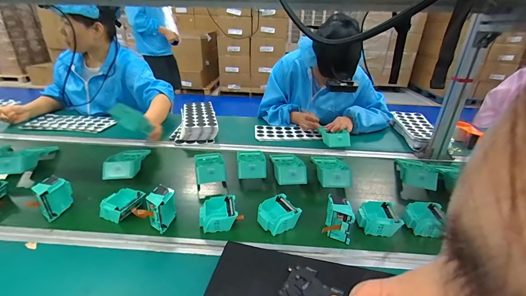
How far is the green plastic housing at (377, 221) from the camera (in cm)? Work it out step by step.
Opposite edges: (356, 221), (403, 221)
Actual span ~ 10.7 cm
Apparent span = 403 - 356 = 47 px
Focal length ~ 260 px
Distance = focal length * actual span / apparent span = 260 * 10.7 / 47 = 59.2 cm
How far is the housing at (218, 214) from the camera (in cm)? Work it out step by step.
Opposite edges: (199, 214), (238, 214)
Actual span ~ 8.8 cm
Apparent span = 238 - 199 = 39 px
Distance = focal length * actual span / apparent span = 260 * 8.8 / 39 = 58.7 cm
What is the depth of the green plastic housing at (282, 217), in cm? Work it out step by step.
Opposite edges: (263, 201), (292, 228)
Actual span ~ 9.0 cm
Apparent span = sqrt((292 - 263)**2 + (228 - 201)**2) = 40 px
Distance = focal length * actual span / apparent span = 260 * 9.0 / 40 = 58.5 cm
